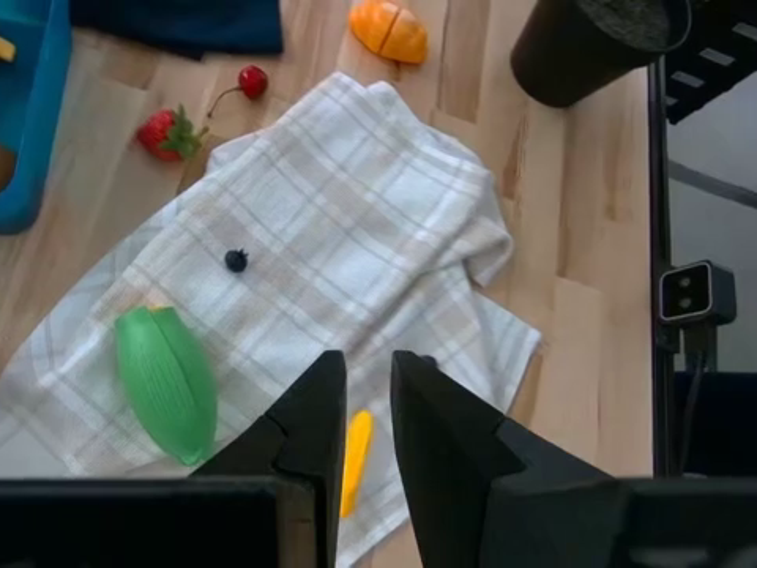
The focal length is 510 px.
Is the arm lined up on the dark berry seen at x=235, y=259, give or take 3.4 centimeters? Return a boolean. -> False
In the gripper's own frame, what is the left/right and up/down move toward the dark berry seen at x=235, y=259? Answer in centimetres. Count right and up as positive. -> (-7.1, -3.9)
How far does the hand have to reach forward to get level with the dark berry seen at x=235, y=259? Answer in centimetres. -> 21.7
